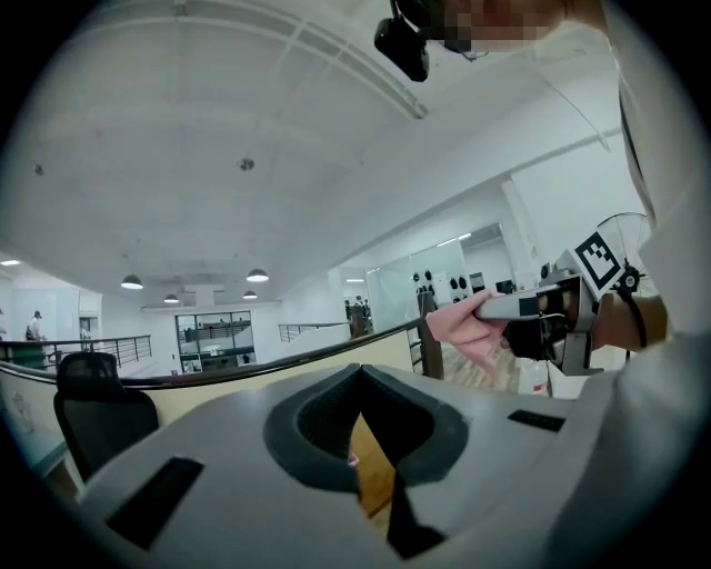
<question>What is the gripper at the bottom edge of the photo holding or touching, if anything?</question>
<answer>It doesn't appear to be holding anything.</answer>
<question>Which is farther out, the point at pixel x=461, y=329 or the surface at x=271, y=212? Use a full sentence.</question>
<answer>Looking at the point at pixel x=461, y=329 and the surface at x=271, y=212, the one further back is the surface at x=271, y=212.</answer>
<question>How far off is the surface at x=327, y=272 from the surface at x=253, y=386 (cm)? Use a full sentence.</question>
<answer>The distance from the surface at x=253, y=386 to the surface at x=327, y=272 is 342 centimeters.</answer>
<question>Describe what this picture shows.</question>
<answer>A fisheye view from a gripper shows a bright, white-walled indoor space with hanging lamps, a black office chair and a person at the right whose hand-worn device holds a pink cloth.</answer>
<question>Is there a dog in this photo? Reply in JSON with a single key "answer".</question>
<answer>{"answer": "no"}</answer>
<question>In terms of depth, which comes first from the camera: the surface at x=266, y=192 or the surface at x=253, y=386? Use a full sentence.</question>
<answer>Comparing how far the surface at x=266, y=192 and the surface at x=253, y=386 are from the camera, the nearer is the surface at x=253, y=386.</answer>
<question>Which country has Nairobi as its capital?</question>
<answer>Kenya</answer>
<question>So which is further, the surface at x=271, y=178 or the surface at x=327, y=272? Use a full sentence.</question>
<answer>Ranking the surface at x=271, y=178 and the surface at x=327, y=272 by depth, the farther comes out as the surface at x=327, y=272.</answer>
